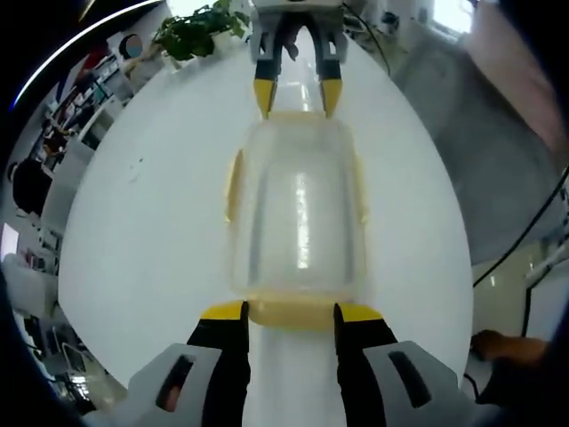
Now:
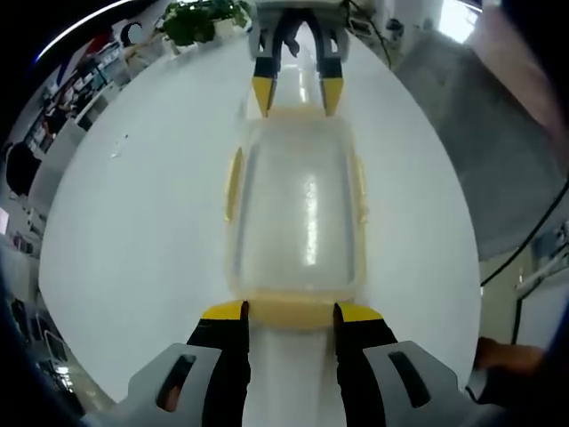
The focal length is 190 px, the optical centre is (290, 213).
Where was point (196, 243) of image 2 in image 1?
[222, 260]
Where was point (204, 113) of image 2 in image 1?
[212, 132]
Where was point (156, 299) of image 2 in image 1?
[190, 310]
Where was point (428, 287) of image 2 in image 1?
[424, 287]
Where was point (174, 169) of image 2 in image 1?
[192, 191]
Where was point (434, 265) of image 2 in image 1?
[429, 268]
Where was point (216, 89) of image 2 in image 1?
[220, 105]
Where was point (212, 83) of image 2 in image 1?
[216, 98]
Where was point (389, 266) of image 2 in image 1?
[388, 271]
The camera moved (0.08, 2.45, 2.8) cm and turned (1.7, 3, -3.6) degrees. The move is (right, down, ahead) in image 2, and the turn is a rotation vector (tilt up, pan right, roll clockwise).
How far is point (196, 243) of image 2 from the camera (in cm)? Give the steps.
Same point in image 1: (222, 260)
Lens distortion: too large to triangulate
Depth by eye: about 16.8 cm
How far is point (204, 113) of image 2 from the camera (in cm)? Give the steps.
Same point in image 1: (212, 132)
Lens distortion: too large to triangulate
Depth by eye: about 25.7 cm
